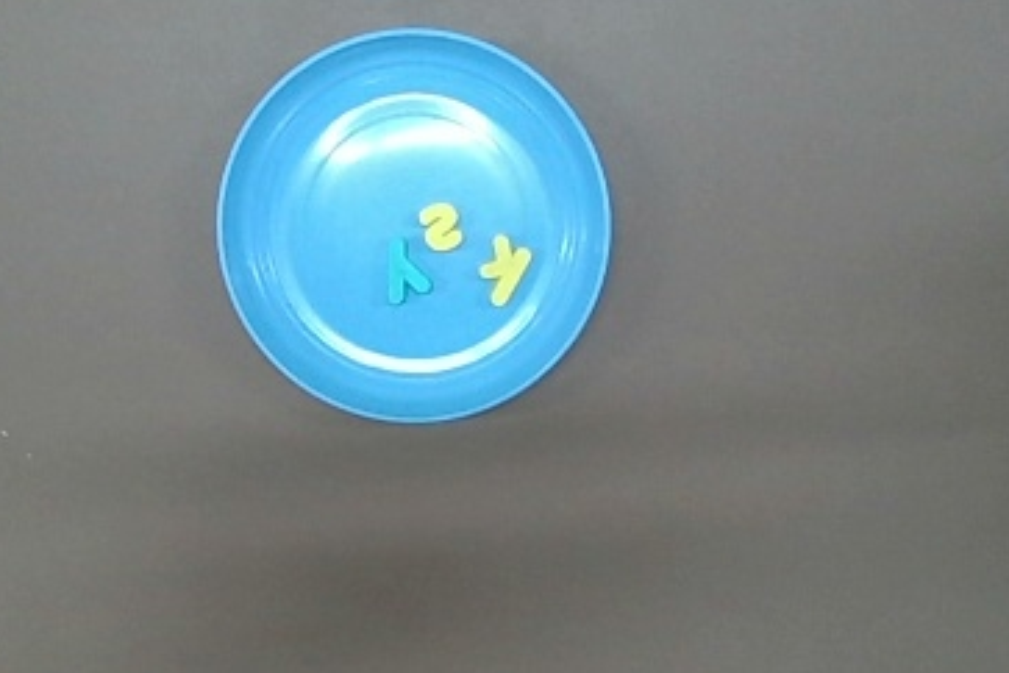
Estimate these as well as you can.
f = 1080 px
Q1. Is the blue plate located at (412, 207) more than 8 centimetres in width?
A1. yep

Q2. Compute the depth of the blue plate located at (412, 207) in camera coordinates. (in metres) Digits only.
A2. 0.557

